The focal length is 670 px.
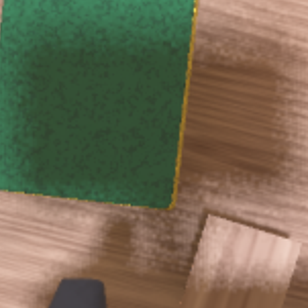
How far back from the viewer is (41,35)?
22.2 centimetres

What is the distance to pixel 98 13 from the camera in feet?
0.727

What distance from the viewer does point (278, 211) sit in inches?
9.64

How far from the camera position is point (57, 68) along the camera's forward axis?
22.1 cm

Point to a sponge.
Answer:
(95, 56)

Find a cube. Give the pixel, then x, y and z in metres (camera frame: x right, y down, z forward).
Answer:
(239, 276), at (0.028, 0.040, 0.212)
